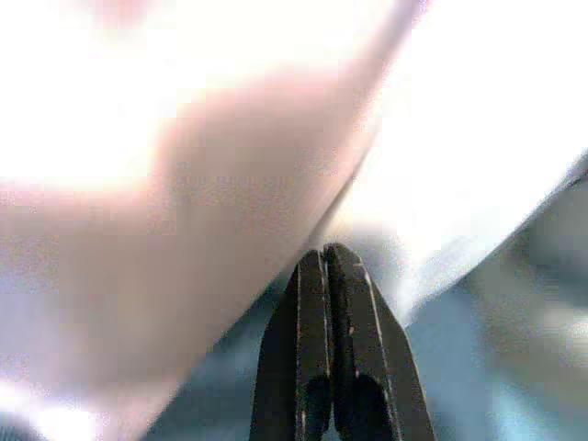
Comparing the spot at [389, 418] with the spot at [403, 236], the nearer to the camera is the spot at [389, 418].
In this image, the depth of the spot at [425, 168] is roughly 9.4 centimetres.
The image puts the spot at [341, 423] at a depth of 6.8 centimetres.
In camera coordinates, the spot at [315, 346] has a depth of 6.8 centimetres.
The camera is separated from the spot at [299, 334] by 7.0 centimetres.
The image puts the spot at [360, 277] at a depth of 8.2 centimetres.
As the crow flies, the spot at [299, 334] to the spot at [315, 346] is 0.4 centimetres.
